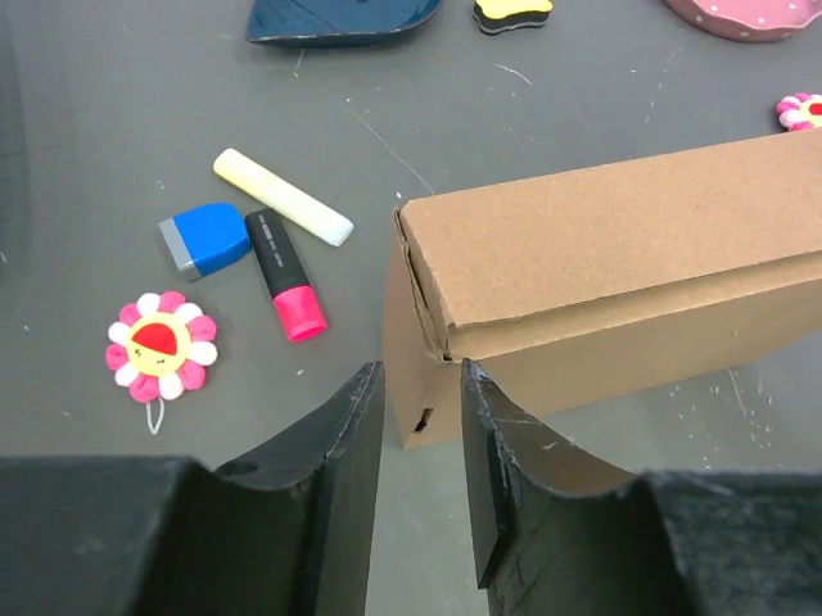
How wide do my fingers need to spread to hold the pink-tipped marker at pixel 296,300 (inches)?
1.1 in
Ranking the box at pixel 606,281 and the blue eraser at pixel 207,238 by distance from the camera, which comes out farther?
the blue eraser
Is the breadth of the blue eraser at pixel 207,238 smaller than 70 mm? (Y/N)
Y
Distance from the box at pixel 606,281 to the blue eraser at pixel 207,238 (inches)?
10.8 in
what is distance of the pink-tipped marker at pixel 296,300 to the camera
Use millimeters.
335 mm
